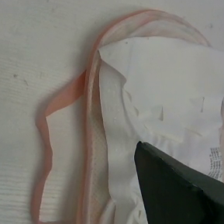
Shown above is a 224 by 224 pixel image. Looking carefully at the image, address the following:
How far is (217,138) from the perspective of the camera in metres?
0.331

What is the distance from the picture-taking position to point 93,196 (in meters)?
0.298

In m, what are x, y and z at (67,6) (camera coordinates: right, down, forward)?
(-0.045, -0.108, 0.301)

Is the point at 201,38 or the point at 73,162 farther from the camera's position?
the point at 201,38

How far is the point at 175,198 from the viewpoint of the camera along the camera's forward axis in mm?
105

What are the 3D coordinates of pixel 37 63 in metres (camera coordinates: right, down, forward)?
(-0.073, -0.047, 0.287)

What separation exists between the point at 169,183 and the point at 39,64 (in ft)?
0.696

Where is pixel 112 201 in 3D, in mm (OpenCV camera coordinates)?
(-1, 84, 291)

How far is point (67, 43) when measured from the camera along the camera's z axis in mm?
302

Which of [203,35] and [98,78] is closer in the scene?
[98,78]

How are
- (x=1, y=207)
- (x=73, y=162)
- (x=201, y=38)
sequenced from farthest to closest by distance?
(x=201, y=38) → (x=73, y=162) → (x=1, y=207)

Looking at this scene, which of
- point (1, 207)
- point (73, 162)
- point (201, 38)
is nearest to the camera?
point (1, 207)

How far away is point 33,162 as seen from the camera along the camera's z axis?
28.9 centimetres

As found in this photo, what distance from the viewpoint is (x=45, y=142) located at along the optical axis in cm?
29.4

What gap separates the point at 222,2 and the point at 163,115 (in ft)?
0.646

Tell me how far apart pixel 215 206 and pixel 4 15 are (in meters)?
0.255

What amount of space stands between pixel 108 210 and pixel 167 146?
8.2 cm

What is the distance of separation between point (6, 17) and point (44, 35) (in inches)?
1.60

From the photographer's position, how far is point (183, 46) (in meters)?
0.316

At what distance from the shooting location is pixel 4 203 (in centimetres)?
27.7

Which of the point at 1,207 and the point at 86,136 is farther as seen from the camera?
the point at 86,136

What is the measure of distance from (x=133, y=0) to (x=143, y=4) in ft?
0.045

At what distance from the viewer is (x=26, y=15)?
28.0 centimetres
